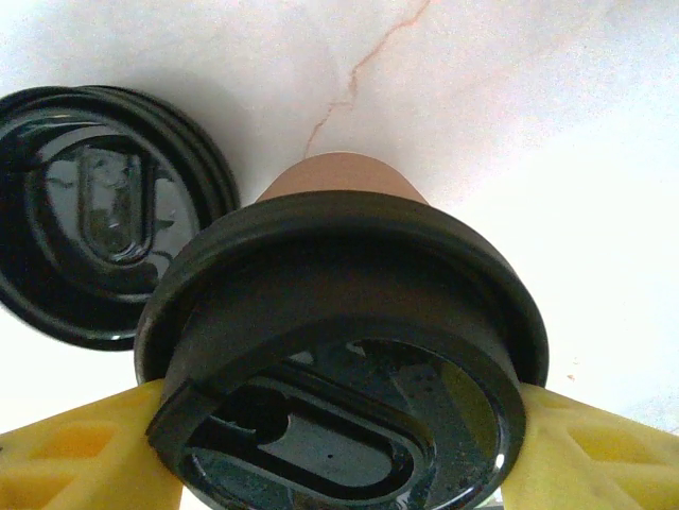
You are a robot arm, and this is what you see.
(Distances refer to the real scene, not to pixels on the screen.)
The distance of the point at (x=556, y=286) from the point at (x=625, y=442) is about 14.2 centimeters.
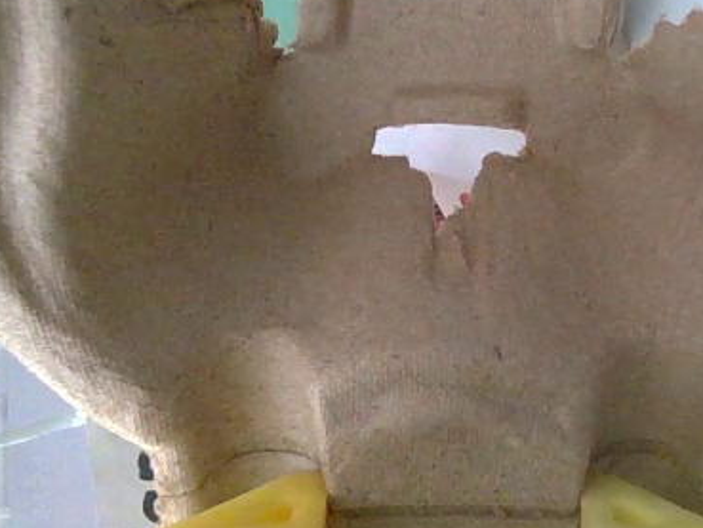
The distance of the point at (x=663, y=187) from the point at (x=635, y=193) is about 0.4 centimeters.
